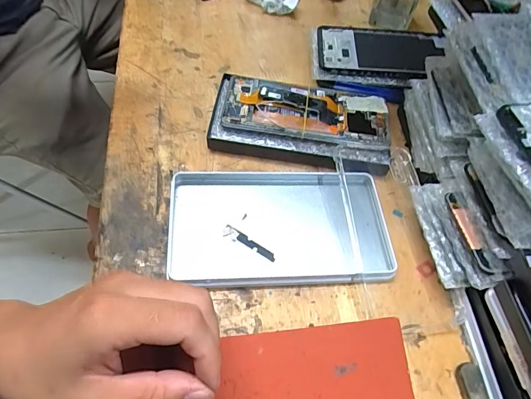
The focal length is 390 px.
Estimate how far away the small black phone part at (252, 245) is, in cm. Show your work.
Edges: (224, 229), (274, 256)
Real size ~ 4.7 cm
Size in the image = sqrt((274 - 224)**2 + (256 - 229)**2) = 57 px
Distance = focal length * real size / size in the image = 390 * 4.7 / 57 = 32.2 cm
